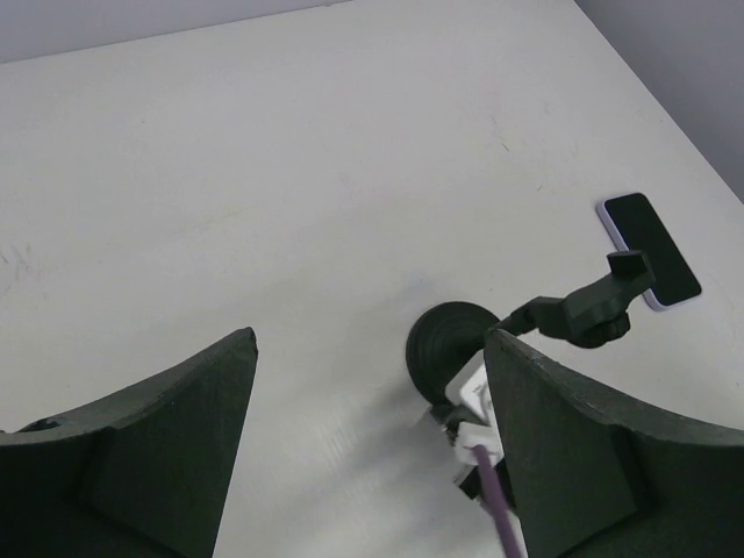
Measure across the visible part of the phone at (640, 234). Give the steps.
Actual size ≈ 14.4 cm
Edge pixels: (619, 197), (678, 302)
Size in the image = √((678 − 619)² + (302 − 197)²) = 120 px
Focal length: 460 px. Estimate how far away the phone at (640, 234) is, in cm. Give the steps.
Depth = focal length × actual size ÷ size in the image = 460 × 14.4 ÷ 120 = 55.2 cm
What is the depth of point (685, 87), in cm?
67.4
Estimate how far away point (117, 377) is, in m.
0.386
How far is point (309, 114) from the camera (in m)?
0.530
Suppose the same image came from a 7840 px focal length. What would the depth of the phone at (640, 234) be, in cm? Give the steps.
Depth = focal length × actual size ÷ size in the image = 7840 × 14.4 ÷ 120 = 940.8 cm
